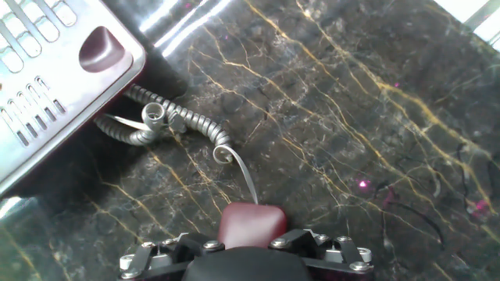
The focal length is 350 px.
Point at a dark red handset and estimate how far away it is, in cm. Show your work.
Location: (252, 222)
Endpoints: (220, 225), (286, 225)
Size in pixels = 286 - 220 = 66 px
Physical size: about 4.6 cm
Depth = focal length * physical size / size in pixels = 350 * 4.6 / 66 = 24.4 cm
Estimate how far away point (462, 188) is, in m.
0.241
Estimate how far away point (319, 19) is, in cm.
27.8
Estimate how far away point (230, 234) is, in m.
0.244
